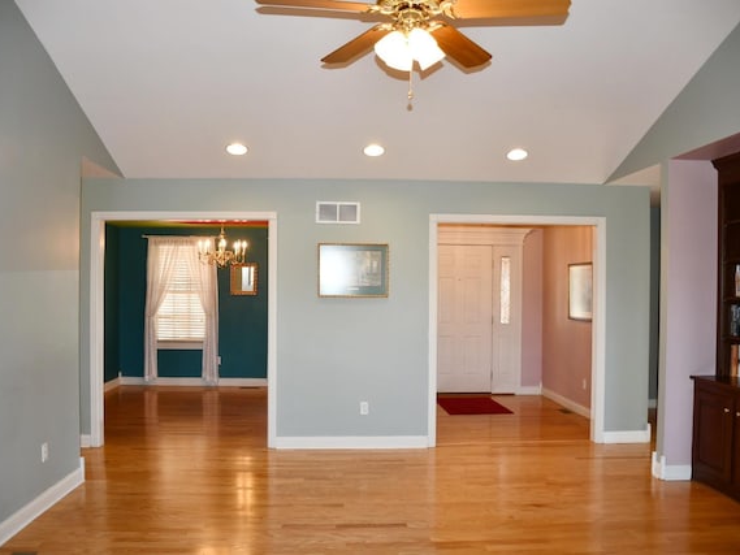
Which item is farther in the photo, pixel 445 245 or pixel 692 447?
pixel 445 245

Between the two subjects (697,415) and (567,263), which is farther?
(567,263)

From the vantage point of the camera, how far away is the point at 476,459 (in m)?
5.02

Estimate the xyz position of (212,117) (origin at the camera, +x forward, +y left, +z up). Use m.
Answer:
(4.48, 1.26, 1.28)

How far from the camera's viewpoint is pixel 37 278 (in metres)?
3.79

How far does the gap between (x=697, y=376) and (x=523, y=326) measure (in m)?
3.51

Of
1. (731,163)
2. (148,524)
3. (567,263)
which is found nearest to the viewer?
(148,524)

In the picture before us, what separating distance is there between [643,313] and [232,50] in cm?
444

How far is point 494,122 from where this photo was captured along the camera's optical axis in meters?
4.62

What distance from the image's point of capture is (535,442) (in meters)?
5.56

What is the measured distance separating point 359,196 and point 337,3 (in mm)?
2965

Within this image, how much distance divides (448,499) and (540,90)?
123 inches

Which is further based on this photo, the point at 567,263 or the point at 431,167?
the point at 567,263

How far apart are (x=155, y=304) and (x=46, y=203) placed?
16.0 ft

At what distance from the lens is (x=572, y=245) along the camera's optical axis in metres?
7.08

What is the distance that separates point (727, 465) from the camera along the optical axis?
4176 mm

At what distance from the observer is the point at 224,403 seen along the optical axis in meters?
7.36

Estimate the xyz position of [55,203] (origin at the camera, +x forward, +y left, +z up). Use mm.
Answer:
(4038, 2267, 534)

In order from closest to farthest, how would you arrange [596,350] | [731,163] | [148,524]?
[148,524], [731,163], [596,350]

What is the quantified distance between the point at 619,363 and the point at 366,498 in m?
2.96

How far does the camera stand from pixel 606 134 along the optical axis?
189 inches

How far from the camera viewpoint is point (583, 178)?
17.6ft

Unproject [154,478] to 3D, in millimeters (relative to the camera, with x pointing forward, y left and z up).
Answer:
(4471, 1720, -1606)
